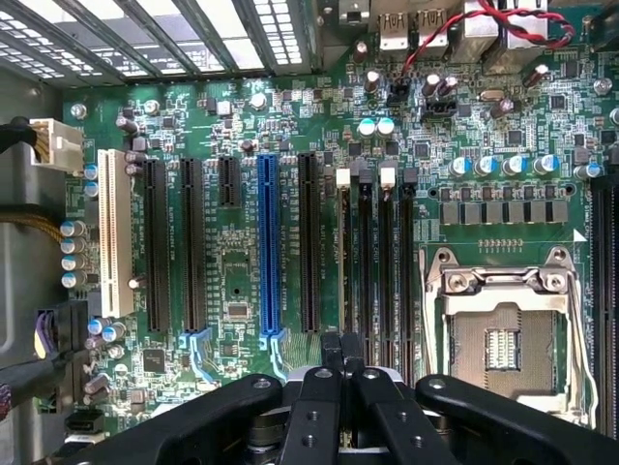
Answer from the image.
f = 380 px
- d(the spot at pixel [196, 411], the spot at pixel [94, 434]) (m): 0.163
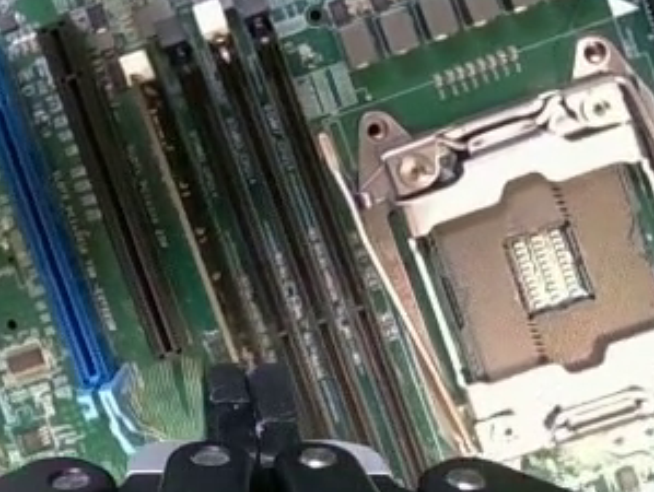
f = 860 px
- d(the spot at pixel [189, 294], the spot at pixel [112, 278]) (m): 0.020
